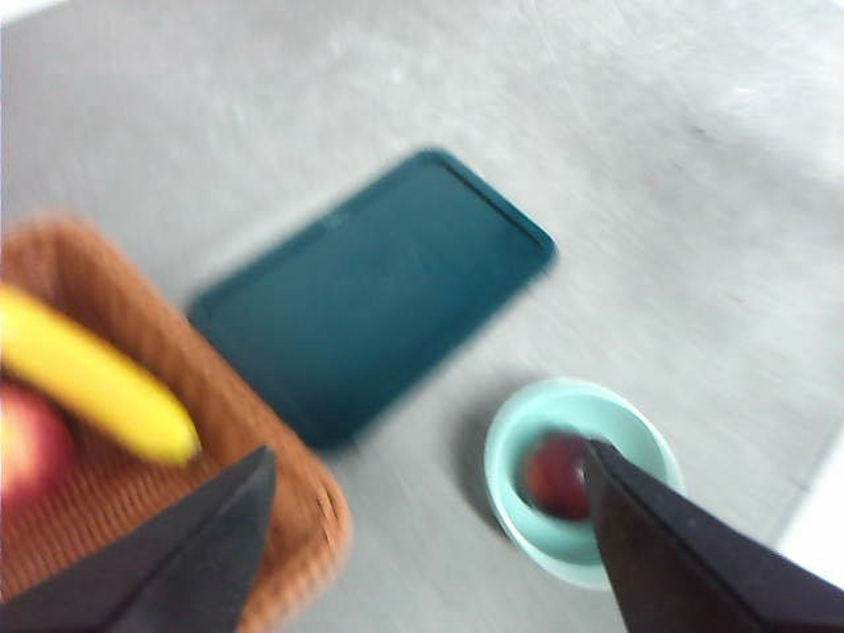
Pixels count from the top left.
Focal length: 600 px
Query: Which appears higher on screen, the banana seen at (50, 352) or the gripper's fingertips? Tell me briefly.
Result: The banana seen at (50, 352) is higher in the photo.
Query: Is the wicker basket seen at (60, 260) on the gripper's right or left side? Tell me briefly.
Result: Pretty sure it's left.
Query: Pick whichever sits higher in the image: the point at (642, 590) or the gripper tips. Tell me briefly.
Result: The gripper tips are higher in the image.
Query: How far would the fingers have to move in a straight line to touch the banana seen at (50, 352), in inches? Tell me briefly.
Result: Roughly 12.5 in.
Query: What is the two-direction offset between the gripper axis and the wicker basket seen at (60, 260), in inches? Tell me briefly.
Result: The gripper should go 9.6 in left and 1.2 in down.
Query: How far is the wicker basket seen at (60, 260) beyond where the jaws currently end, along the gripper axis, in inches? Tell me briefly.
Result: Still 10.8 in.
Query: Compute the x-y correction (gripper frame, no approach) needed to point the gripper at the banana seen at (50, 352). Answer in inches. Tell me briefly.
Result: It's 8.8 in left and 2.8 in down.
